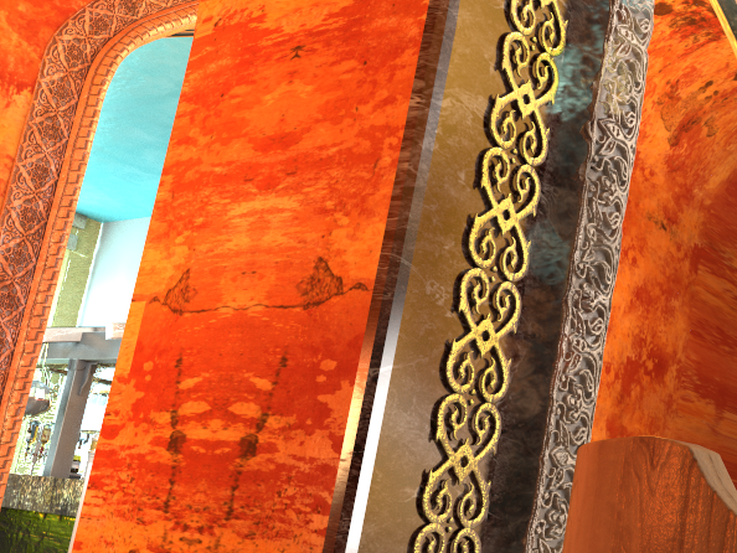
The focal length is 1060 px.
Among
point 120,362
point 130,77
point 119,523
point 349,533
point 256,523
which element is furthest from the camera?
point 130,77

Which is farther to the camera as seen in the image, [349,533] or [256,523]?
[256,523]

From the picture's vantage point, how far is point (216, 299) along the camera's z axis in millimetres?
3191

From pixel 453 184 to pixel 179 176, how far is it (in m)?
1.02

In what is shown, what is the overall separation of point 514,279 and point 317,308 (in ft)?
1.76

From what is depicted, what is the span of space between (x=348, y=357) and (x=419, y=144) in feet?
1.86

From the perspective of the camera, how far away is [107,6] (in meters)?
5.91

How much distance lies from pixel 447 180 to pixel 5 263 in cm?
321

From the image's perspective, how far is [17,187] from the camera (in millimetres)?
5557

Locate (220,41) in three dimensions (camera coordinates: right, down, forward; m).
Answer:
(-0.44, -0.71, 3.59)

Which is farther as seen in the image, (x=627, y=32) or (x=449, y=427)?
(x=627, y=32)

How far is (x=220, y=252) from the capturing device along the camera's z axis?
3246 millimetres

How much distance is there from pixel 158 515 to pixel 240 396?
1.35 ft

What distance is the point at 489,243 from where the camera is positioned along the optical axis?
2.93 m

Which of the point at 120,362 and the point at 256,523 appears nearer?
the point at 256,523

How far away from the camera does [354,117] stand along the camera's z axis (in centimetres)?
299

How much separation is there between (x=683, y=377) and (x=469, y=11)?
23.4 feet

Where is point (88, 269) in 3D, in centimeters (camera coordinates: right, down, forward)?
(-327, -4, 1445)

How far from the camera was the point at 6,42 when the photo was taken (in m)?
5.59

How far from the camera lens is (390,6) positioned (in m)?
3.02

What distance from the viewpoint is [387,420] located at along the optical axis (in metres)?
2.65

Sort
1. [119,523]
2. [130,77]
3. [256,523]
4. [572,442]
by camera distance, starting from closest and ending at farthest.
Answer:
[256,523], [572,442], [119,523], [130,77]

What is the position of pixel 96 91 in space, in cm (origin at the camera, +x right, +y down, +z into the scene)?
(-126, -87, 576)
